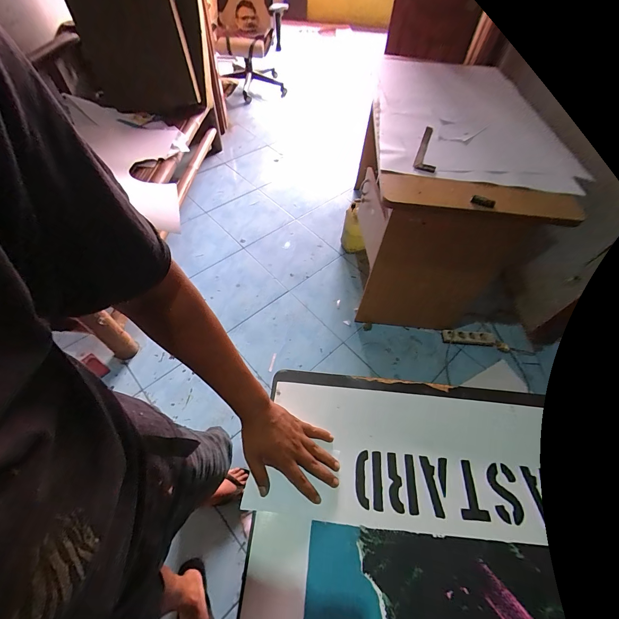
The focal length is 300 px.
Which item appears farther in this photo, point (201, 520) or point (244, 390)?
point (201, 520)

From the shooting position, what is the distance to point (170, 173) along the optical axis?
1.544 m

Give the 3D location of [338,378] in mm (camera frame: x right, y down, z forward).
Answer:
(53, 124, 540)

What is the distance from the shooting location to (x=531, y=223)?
0.858 metres

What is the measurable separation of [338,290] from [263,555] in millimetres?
1311

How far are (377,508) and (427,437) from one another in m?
0.134

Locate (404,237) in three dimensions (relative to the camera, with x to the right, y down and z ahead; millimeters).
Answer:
(322, -243, 1011)

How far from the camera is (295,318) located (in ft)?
4.879

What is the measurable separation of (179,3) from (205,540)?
246.6cm

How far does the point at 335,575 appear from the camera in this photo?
1.284 ft

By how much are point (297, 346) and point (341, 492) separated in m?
0.964

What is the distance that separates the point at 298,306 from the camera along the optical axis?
152.1cm

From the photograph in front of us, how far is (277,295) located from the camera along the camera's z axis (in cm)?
153.1

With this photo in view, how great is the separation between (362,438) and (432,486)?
122mm

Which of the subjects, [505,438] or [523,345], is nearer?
[505,438]

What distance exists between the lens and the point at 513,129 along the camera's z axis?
1.032 meters

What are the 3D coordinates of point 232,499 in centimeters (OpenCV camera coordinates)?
(-26.1, 64.6, 101.9)

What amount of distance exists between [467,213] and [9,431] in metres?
0.987

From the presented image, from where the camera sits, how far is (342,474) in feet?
1.502

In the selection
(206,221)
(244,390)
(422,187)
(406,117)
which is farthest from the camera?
(206,221)

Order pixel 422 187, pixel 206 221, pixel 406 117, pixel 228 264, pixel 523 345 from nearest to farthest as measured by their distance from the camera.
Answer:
1. pixel 422 187
2. pixel 406 117
3. pixel 523 345
4. pixel 228 264
5. pixel 206 221

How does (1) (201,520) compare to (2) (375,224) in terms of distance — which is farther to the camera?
(2) (375,224)

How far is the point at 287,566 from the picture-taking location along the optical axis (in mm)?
396
